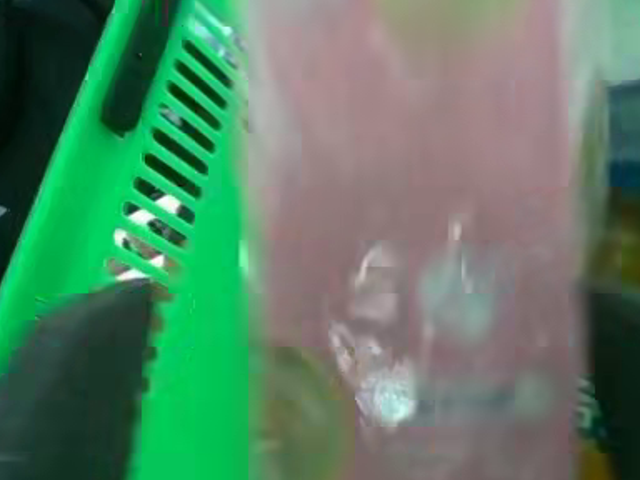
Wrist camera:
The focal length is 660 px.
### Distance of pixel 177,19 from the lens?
33.9 cm

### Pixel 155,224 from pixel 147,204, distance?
1.3 cm

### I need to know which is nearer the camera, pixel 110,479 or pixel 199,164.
Pixel 110,479

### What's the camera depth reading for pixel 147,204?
30.1 cm

